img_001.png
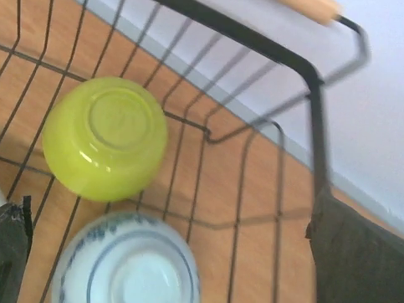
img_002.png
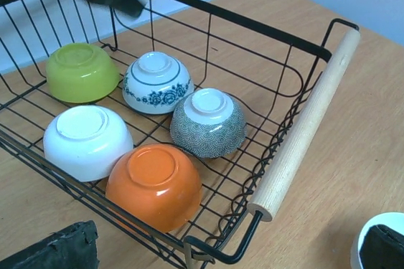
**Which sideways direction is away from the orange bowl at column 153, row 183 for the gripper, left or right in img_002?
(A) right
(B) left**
A

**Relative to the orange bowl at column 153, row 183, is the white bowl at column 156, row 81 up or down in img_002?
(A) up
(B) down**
A

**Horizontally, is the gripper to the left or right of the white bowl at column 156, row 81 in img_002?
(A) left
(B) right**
B

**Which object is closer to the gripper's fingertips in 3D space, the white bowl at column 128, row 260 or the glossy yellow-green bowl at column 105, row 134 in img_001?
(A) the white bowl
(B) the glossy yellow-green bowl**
A

